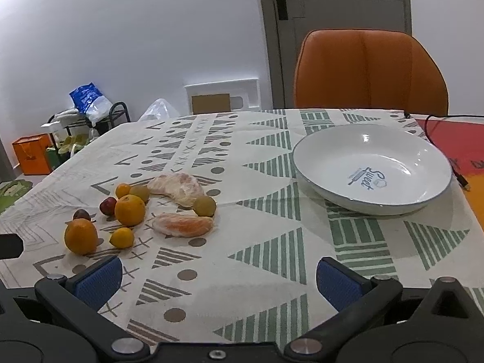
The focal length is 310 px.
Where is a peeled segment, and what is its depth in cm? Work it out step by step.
Location: (183, 187)
Edges: (171, 198), (183, 172)
Size in pixels = √((183 - 171)² + (198 - 172)²) = 29 px
Real size ≈ 3.9 cm
Distance from the camera = focal length · real size / size in pixels = 310 · 3.9 / 29 = 41.7 cm
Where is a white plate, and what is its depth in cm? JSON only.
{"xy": [370, 169], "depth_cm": 37.5}
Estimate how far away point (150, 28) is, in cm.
172.1
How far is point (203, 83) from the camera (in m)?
1.84
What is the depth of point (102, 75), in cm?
196.2
